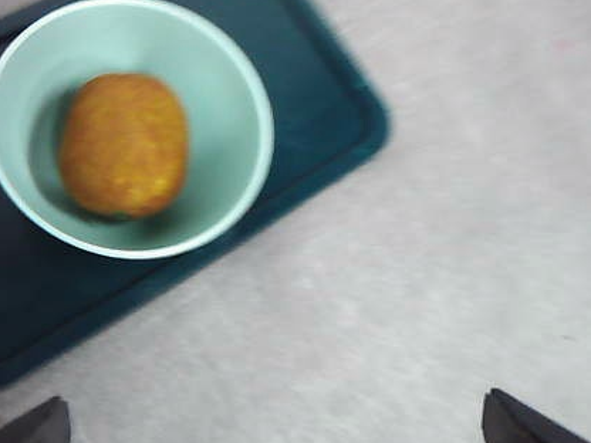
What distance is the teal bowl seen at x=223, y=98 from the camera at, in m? 0.320
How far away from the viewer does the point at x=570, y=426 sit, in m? 0.355
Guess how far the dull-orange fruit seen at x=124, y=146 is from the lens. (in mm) 290
